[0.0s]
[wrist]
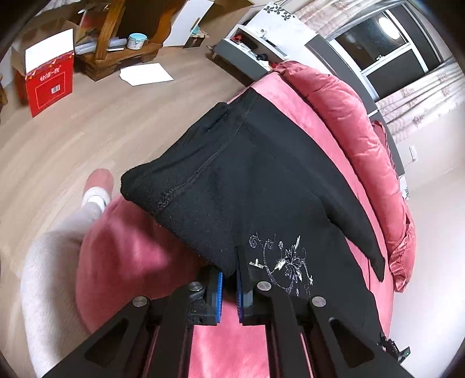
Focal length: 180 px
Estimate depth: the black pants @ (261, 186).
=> 17.9 cm
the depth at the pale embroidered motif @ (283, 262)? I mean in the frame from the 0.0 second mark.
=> 15.9 cm
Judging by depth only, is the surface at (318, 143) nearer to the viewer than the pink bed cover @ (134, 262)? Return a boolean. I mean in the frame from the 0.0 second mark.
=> False
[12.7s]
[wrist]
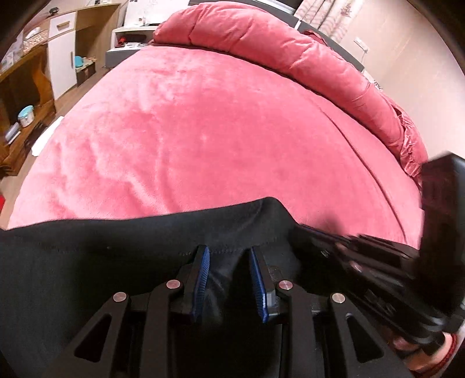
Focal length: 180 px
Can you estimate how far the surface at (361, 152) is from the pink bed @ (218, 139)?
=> 35.5 cm
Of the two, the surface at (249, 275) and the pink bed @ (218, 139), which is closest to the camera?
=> The surface at (249, 275)
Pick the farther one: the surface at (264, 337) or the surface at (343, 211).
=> The surface at (343, 211)
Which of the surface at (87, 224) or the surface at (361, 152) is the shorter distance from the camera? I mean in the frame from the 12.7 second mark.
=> The surface at (87, 224)
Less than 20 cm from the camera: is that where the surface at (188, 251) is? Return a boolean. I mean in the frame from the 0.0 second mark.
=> True
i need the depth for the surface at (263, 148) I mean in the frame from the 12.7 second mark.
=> 19.8 cm
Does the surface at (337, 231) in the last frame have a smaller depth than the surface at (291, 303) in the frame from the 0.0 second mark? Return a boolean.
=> False
